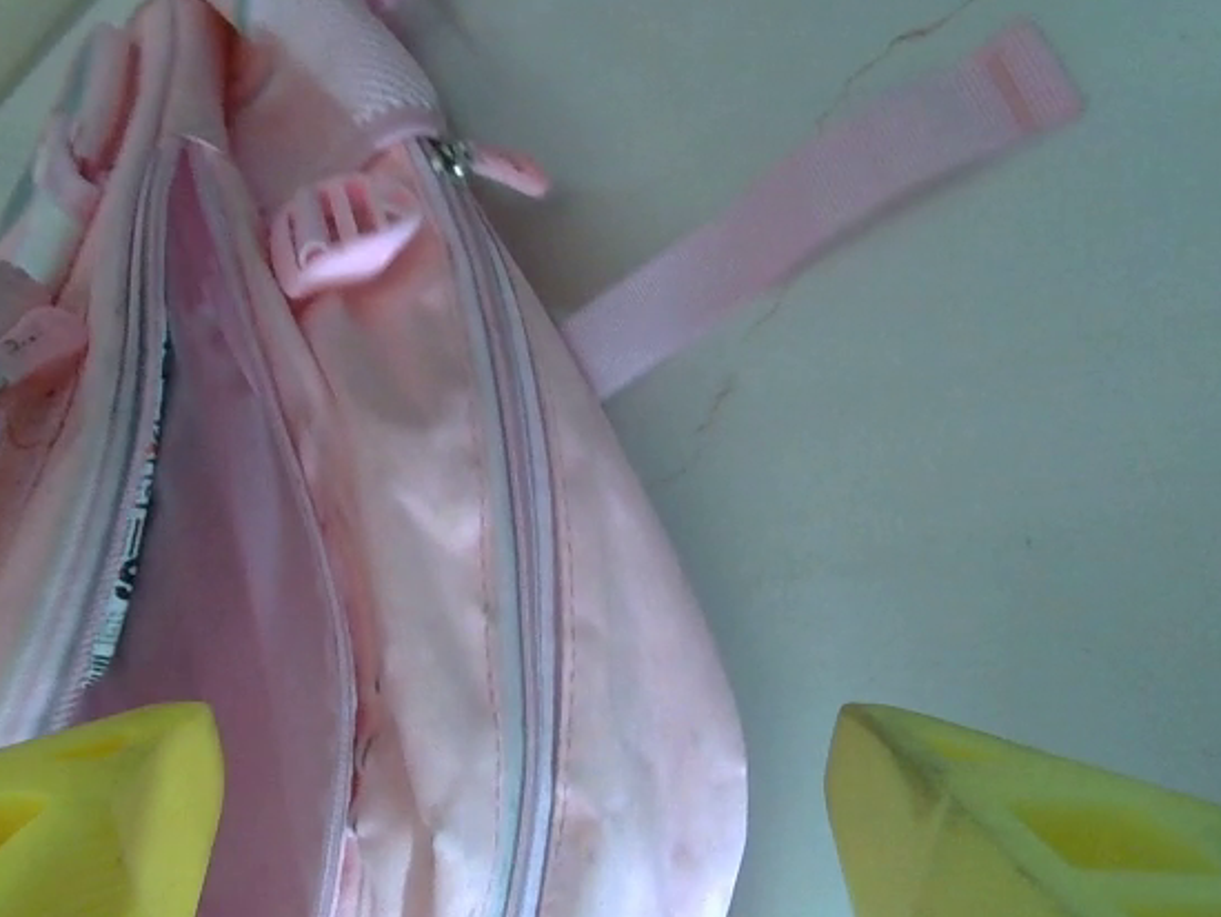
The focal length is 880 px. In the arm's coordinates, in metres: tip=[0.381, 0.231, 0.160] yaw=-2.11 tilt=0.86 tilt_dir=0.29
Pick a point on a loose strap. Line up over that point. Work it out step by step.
Loose strap: pixel (829, 180)
Spot straight below the gripper: (923, 615)
Gap right in the image ≈ -0.020 m
Gap up in the image ≈ 0.107 m
Image right, in the arm's axes = (cos(yaw), sin(yaw)) = (cos(-2.11), sin(-2.11)) = (-0.513, -0.858)
Image up, in the arm's axes = (-sin(yaw), cos(yaw)) = (0.858, -0.513)
Move = gap right * image right + gap up * image up = -0.020 * (-0.513, -0.858) + 0.107 * (0.858, -0.513) = (0.102, -0.038) m
Target = tip + move = (0.381, 0.231) + (0.102, -0.038) = (0.483, 0.193) m
Distance to move = sqrt(0.102^2 + (-0.038)^2) = 0.109 m
Lined up before moving (within 0.02 m)? 0.109 >= 0.02, so no
